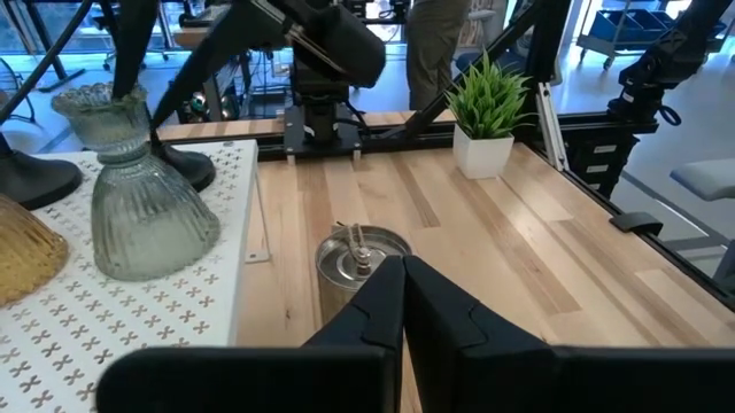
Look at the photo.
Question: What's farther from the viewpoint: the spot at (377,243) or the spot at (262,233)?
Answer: The spot at (262,233).

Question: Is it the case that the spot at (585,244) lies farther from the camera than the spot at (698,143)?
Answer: Nope.

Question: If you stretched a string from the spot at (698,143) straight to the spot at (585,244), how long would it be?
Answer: 298.5 centimeters.

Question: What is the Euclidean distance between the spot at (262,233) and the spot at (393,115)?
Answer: 48.3 centimeters.

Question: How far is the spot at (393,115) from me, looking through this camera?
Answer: 85.7 centimeters.

